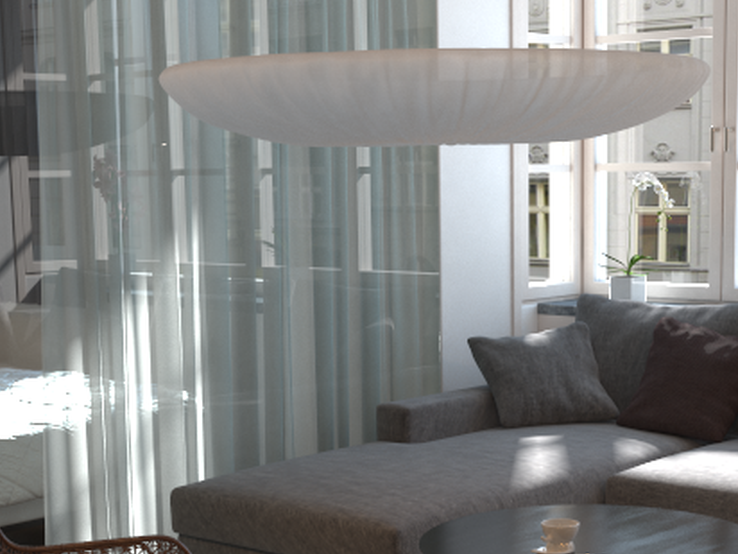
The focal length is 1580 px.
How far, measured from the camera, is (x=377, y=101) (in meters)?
3.73

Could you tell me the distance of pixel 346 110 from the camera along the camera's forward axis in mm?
3769

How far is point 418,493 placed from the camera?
182 inches

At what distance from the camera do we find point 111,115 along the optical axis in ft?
16.4

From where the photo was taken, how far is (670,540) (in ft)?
12.5

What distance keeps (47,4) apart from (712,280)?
117 inches

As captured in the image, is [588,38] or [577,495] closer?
[577,495]

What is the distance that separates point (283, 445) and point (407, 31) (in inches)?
63.8

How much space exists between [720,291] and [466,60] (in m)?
3.11

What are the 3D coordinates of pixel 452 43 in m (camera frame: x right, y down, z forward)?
(0.32, -0.89, 6.20)

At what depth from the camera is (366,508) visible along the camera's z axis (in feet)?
14.8

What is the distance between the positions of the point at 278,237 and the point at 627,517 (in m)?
1.92

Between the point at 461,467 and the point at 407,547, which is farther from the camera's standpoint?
the point at 461,467

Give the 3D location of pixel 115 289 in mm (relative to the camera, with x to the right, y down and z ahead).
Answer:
(-796, 43, 5035)

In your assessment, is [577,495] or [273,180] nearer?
[577,495]

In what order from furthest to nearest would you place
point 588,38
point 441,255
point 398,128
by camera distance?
point 588,38
point 441,255
point 398,128

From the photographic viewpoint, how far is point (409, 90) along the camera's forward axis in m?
3.68

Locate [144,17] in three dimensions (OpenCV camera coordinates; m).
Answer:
(-0.70, -0.81, 5.09)

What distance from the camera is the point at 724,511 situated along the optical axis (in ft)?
15.5

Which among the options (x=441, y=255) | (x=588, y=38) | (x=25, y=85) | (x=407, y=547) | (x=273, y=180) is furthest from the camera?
(x=588, y=38)

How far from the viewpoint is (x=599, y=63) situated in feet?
12.2

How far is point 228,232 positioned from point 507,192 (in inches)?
60.3

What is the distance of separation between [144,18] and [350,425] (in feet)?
5.49
